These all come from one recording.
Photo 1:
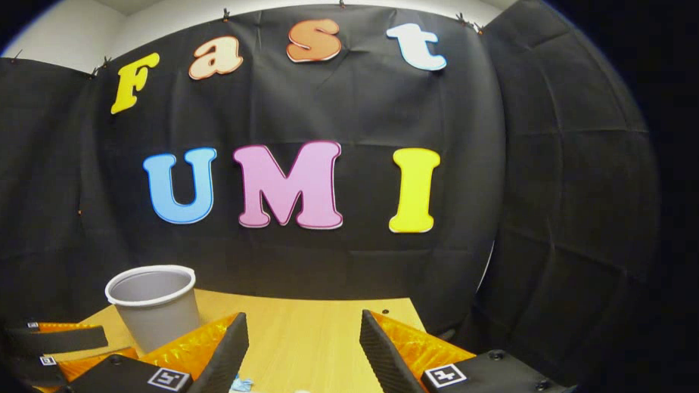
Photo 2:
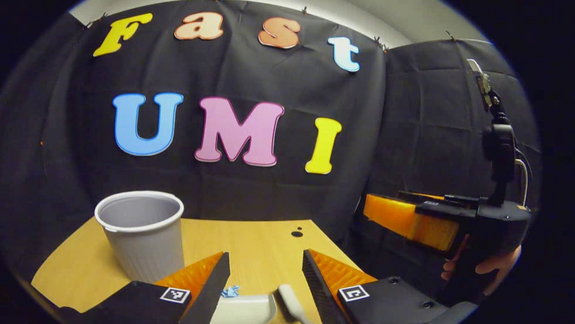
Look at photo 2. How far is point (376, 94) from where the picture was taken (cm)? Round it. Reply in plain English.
Along the camera's viewing axis, point (376, 94) is 81 cm out.
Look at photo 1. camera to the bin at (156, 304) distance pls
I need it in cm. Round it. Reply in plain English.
The camera sees the bin at (156, 304) at a depth of 27 cm.
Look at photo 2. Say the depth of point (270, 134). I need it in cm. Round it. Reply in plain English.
By my estimate, point (270, 134) is 65 cm from the camera.
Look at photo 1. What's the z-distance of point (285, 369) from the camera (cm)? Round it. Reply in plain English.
Point (285, 369) lies at roughly 40 cm from the camera.
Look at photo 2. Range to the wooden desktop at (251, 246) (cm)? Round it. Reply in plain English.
The depth at the wooden desktop at (251, 246) is 55 cm.
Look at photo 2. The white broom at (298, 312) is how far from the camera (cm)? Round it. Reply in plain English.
The white broom at (298, 312) sits 28 cm from the camera.
